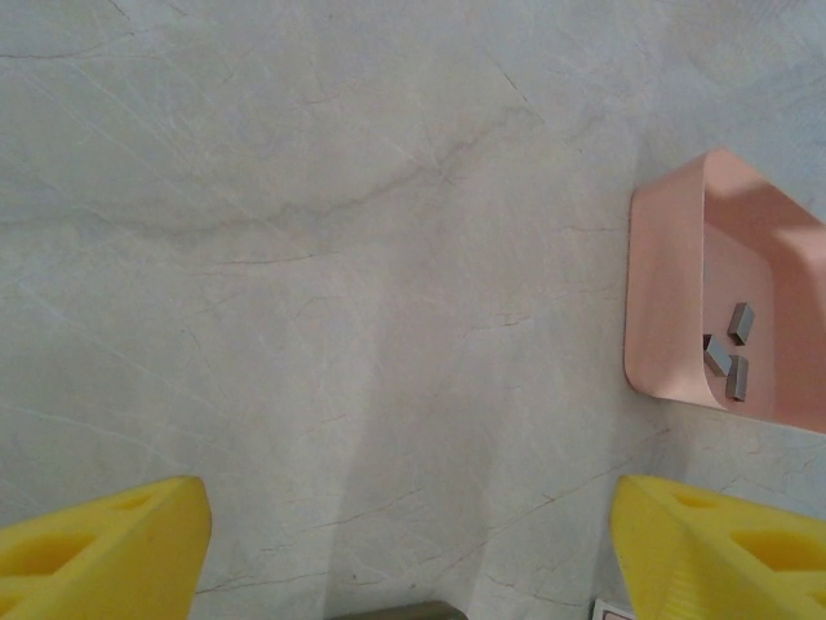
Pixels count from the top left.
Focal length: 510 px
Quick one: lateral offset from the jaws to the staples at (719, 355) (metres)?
I'd say 0.187 m right.
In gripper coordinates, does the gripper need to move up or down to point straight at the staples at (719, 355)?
Move down.
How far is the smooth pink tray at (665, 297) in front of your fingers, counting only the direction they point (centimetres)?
Close to 15.4 cm.
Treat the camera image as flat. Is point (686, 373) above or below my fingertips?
Point (686, 373) appears above the fingertips in the camera image.
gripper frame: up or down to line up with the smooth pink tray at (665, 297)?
You'd move down.
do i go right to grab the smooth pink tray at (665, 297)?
Yes
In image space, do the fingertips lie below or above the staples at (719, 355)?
The fingertips appear below the staples at (719, 355) in the camera image.
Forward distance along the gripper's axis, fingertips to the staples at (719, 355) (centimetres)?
18.9 cm.
